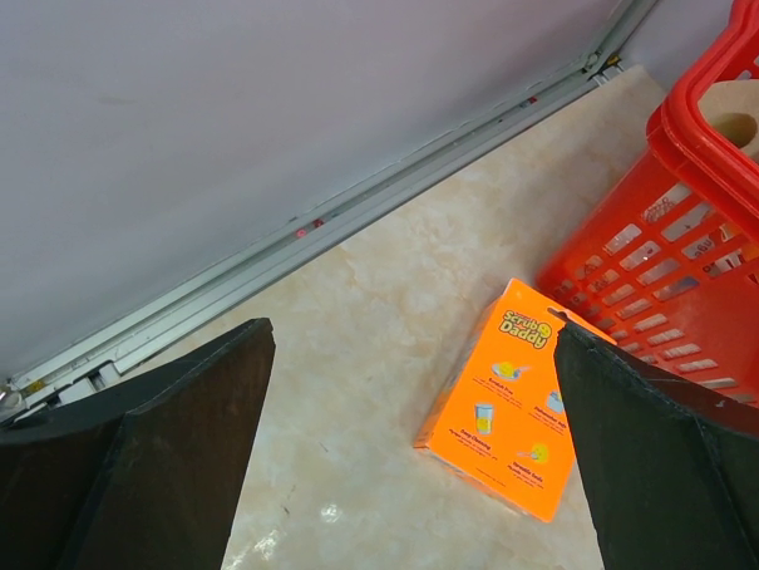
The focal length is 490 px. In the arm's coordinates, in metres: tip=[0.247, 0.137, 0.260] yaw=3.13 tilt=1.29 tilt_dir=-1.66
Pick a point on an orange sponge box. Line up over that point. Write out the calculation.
Orange sponge box: at (497, 428)
Spot straight below the gripper: (334, 423)
Gap right in the image ≈ 0.112 m
Gap up in the image ≈ -0.006 m
Image right, in the arm's axes = (cos(yaw), sin(yaw)) = (cos(3.13), sin(3.13)) = (-1.000, 0.012)
Image up, in the arm's axes = (-sin(yaw), cos(yaw)) = (-0.012, -1.000)
Move = gap right × image right + gap up × image up = 0.112 × (-1.000, 0.012) + (-0.006) × (-0.012, -1.000) = (-0.112, 0.007) m
New position = tip + move = (0.247, 0.137) + (-0.112, 0.007) = (0.135, 0.144) m
Distance to move = √((-0.112)² + 0.007²) = 0.112 m
Lined up before the move (within 0.02 m)? 0.112 ≥ 0.02, so no
